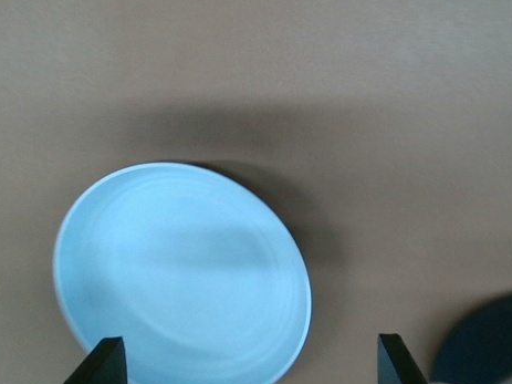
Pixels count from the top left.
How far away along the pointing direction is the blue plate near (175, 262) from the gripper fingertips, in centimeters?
17.5 cm in the pointing direction.

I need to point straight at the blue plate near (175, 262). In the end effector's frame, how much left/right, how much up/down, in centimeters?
You'd move 7.1 cm to the left and 2.0 cm down.

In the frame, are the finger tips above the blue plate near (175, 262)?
No.

